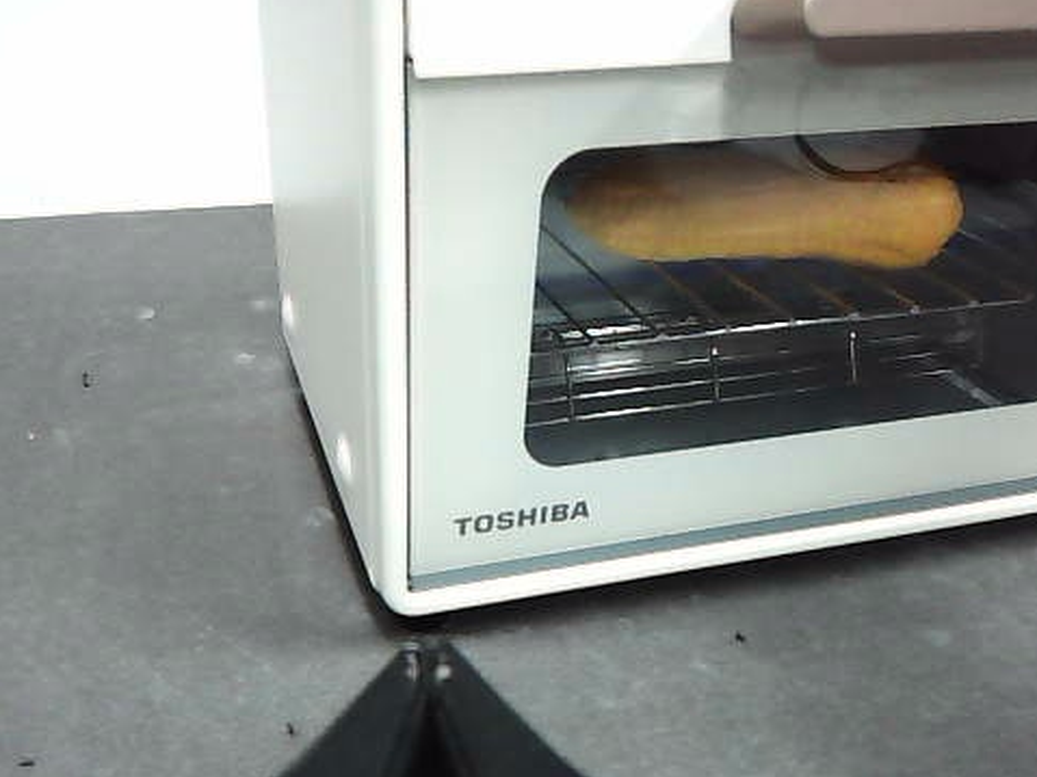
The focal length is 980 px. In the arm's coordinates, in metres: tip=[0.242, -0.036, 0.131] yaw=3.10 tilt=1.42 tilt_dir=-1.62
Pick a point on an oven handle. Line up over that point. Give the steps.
Oven handle: at (1005, 3)
Spot straight below the gripper: below the image
Offset right in the image ≈ 0.130 m
Offset up in the image ≈ 0.152 m
Image right, in the arm's axes = (cos(yaw), sin(yaw)) = (cos(3.10), sin(3.10)) = (-0.999, 0.042)
Image up, in the arm's axes = (-sin(yaw), cos(yaw)) = (-0.042, -0.999)
Move = offset right × image right + offset up × image up = 0.130 × (-0.999, 0.042) + 0.152 × (-0.042, -0.999) = (-0.136, -0.146) m
Target = tip + move = (0.242, -0.036) + (-0.136, -0.146) = (0.106, -0.182) m
Distance to move = √((-0.136)² + (-0.146)²) = 0.200 m
Already lined up (within 0.02 m)? 0.200 ≥ 0.02, so no
